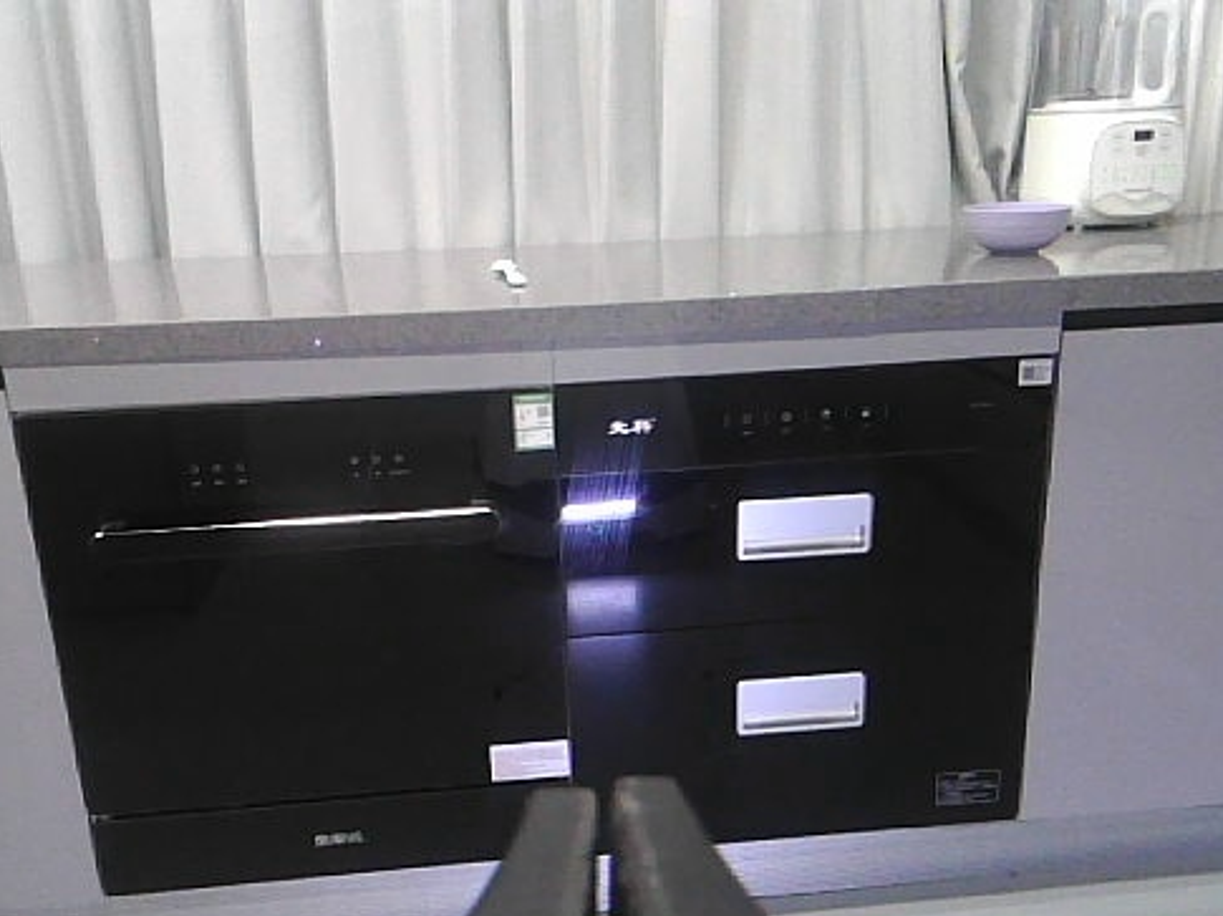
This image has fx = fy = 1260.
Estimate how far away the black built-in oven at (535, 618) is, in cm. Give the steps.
Actual size ≈ 116.4 cm
Edge pixels: (59, 655), (1035, 581)
Size in pixels = √((1035 − 59)² + (655 − 581)²) = 979 px
Distance from the camera = focal length × actual size ÷ size in pixels = 1260 × 116.4 ÷ 979 = 149.8 cm
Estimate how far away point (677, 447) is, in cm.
145.9
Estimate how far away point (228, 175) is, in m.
1.907
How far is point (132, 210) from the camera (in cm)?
192.8
